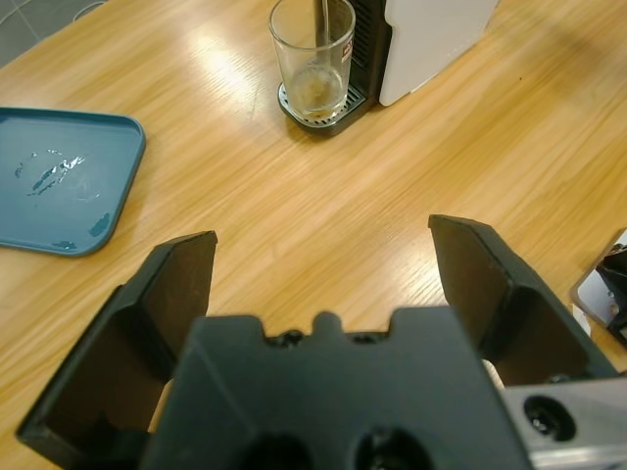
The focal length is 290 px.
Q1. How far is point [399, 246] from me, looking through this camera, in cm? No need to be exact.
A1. 30cm

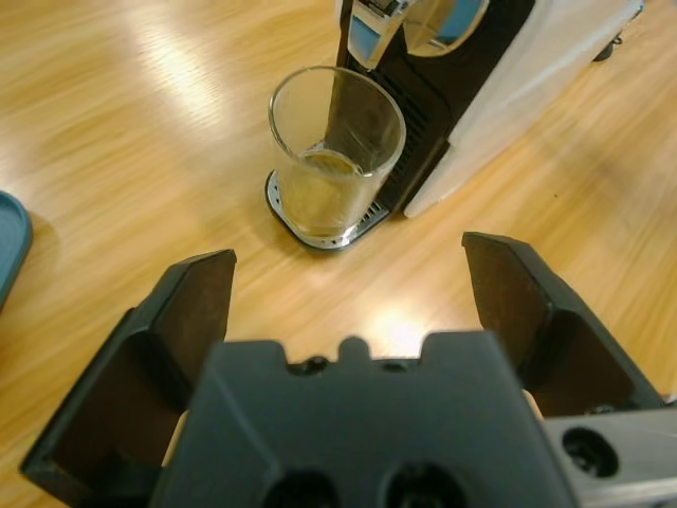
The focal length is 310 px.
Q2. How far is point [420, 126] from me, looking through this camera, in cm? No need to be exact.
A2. 18cm

